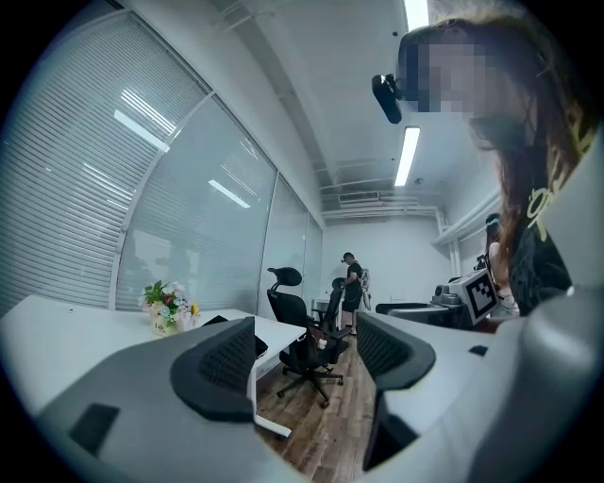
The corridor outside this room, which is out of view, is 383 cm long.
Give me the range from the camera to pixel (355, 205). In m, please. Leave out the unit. 3.20
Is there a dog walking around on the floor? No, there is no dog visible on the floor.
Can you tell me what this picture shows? It is a fisheye view from a gripper in a white office with frosted glass partitions, white desks, black office chairs, a small flower arrangement and a few people.
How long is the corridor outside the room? 383 cm
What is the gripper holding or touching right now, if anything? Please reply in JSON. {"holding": null, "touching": null}
